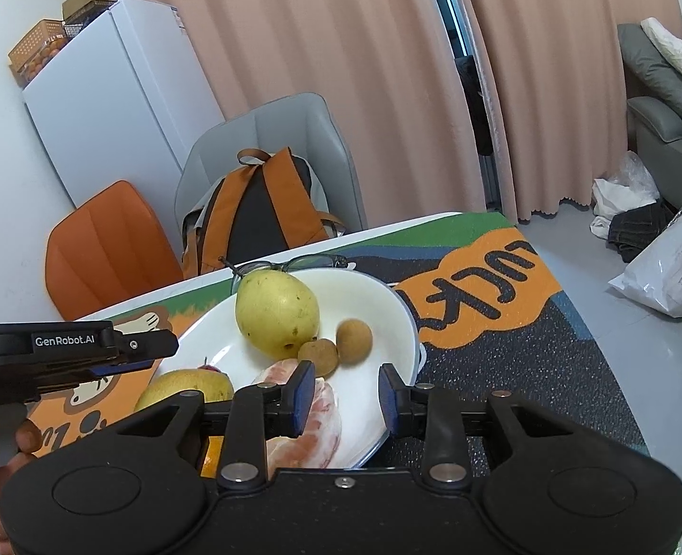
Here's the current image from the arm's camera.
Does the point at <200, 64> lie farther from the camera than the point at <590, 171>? no
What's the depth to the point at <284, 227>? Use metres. 0.62 m
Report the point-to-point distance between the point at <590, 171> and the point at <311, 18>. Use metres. 1.42 m
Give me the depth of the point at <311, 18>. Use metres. 1.09 m
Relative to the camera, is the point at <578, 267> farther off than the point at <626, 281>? yes
